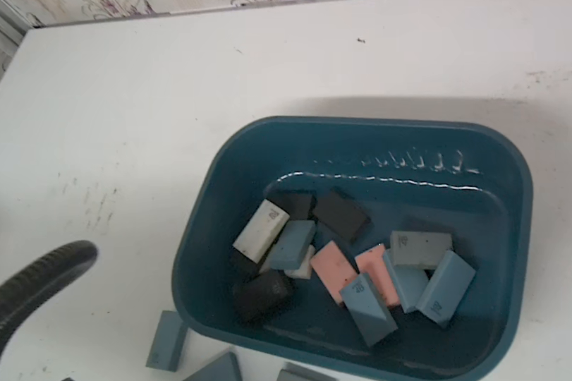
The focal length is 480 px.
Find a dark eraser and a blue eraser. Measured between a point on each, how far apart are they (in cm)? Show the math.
Dark eraser: pixel (340, 214), depth ≈ 38.7 cm
Blue eraser: pixel (453, 276), depth ≈ 33.0 cm
Offset across the image ≈ 8.9 cm
Depth offset = 38.7 - 33.0 = 5.7 cm
Total distance = sqrt(offset across the image^2 + depth offset^2) = sqrt(8.9^2 + 5.7^2) = 10.6 cm
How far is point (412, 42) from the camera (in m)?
0.457
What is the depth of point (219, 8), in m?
0.609
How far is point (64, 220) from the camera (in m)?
0.505
